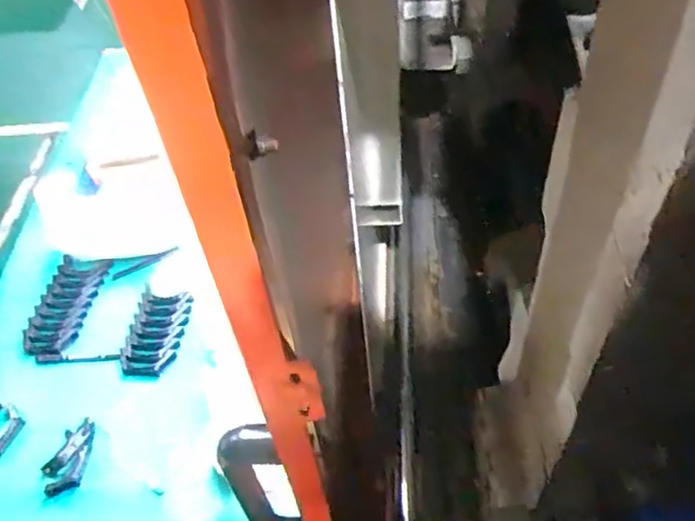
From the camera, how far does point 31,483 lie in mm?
892

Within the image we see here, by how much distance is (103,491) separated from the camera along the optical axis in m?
0.889

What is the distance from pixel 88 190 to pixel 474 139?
73.5cm

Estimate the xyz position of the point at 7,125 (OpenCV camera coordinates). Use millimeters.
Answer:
(-1234, -489, 2330)

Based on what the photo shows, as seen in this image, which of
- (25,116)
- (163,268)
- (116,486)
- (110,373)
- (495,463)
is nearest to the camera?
(495,463)

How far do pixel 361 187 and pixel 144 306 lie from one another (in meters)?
0.600

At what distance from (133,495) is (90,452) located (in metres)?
0.091

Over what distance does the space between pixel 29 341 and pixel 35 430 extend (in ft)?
0.541

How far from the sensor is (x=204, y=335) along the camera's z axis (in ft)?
3.378

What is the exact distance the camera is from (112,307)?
1.081 m

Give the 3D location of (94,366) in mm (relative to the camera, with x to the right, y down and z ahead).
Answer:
(-398, 167, 1012)

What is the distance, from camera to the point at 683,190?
0.250 m

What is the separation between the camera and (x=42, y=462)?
2.978 feet

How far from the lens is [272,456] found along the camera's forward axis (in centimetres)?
41.1

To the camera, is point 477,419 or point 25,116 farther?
point 25,116

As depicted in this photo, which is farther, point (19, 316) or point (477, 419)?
point (19, 316)

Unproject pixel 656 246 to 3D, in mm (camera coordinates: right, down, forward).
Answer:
(132, -6, 275)

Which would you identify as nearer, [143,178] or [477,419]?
[477,419]

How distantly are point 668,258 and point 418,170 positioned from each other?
0.605m

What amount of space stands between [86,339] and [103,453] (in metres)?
0.209

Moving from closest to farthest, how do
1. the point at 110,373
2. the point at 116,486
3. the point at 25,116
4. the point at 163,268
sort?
1. the point at 116,486
2. the point at 110,373
3. the point at 163,268
4. the point at 25,116

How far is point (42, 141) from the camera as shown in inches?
91.37

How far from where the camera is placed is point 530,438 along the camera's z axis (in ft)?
1.747
